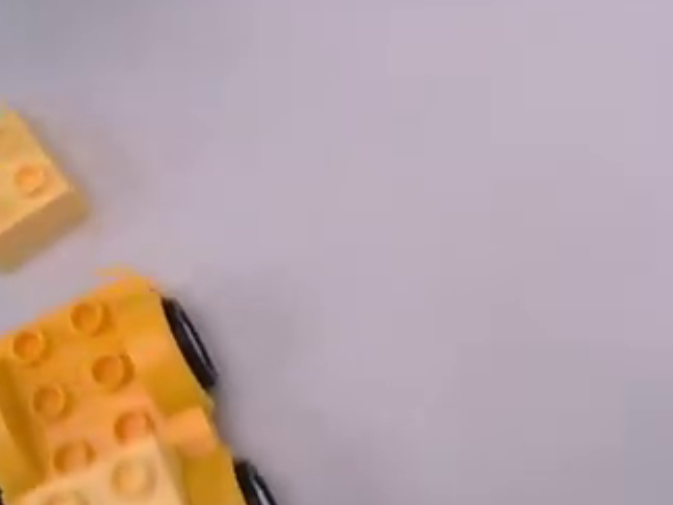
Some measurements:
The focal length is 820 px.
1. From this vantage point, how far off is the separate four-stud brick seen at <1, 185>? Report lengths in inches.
9
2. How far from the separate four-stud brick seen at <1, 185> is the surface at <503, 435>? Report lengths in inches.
6
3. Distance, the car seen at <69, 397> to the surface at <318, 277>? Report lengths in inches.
3
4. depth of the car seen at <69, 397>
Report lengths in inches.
8
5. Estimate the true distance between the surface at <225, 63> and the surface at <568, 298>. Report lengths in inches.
5
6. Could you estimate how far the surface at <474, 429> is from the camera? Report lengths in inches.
9
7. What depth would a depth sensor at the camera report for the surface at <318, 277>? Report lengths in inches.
9
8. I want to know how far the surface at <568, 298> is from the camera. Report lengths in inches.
9
